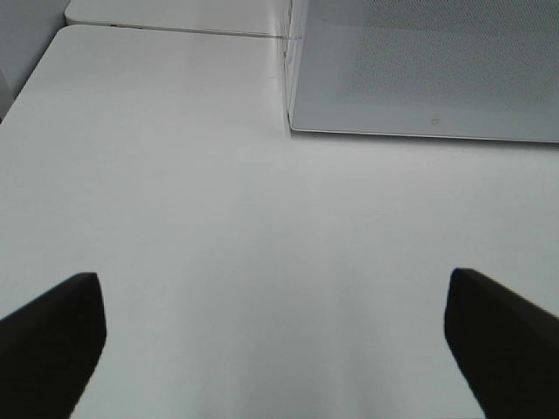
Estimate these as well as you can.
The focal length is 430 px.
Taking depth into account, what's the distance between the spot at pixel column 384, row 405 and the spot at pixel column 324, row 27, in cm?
about 33.5cm
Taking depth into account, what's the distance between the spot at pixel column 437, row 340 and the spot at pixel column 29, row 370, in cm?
about 35.5cm
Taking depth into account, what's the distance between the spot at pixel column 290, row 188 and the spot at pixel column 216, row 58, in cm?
about 27.4cm
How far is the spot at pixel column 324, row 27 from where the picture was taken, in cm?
about 41.7cm
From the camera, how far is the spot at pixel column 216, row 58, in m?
about 0.640m
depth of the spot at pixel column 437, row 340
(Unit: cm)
about 37.4cm
